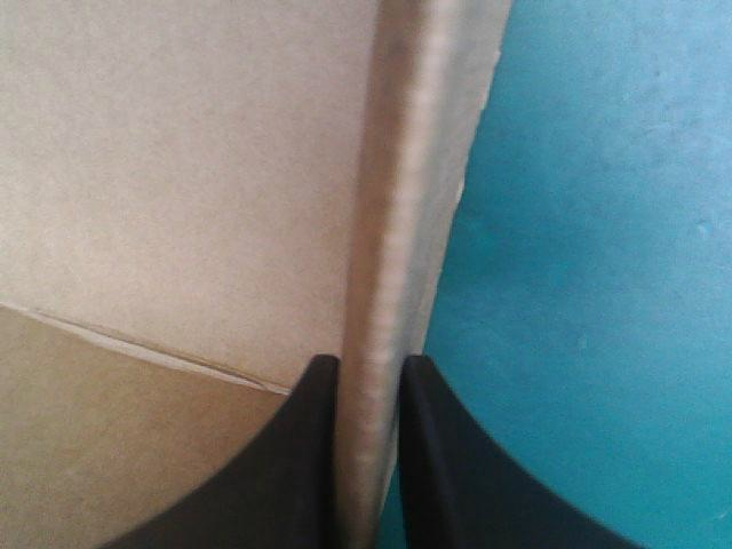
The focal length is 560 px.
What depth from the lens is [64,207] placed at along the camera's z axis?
7.43 inches

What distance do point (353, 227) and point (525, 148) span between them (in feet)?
0.170

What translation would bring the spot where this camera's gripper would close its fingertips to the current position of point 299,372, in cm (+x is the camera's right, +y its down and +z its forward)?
(-2.3, 0.9, 6.5)

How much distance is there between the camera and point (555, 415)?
0.170 meters

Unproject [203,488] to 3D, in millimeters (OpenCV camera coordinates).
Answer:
(-20, 30, 72)

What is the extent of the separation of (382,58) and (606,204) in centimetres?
6.9

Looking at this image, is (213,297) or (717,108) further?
(213,297)

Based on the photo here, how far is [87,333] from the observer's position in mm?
207

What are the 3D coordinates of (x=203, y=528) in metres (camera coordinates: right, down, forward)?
(-0.018, 0.030, 0.062)

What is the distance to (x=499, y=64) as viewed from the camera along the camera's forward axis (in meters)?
0.143

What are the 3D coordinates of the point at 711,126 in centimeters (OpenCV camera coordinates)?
(8.2, -2.9, 13.5)

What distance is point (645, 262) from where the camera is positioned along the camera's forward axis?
149 mm

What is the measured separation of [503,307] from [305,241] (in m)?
0.061

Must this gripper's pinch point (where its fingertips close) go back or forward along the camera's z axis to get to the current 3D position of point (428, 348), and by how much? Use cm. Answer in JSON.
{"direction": "forward", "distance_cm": 5.2}

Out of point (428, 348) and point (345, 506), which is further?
point (428, 348)

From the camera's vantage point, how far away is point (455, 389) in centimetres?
17.6

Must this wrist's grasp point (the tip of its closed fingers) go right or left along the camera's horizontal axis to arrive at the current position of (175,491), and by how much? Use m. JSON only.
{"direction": "left", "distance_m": 0.056}

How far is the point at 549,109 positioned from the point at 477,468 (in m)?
0.098

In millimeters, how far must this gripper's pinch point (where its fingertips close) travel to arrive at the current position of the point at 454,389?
61

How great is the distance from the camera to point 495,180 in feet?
0.500

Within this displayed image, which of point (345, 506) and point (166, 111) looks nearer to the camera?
point (345, 506)

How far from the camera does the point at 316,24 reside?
5.83 inches

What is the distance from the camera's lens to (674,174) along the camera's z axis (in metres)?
0.141

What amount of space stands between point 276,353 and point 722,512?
5.57 inches
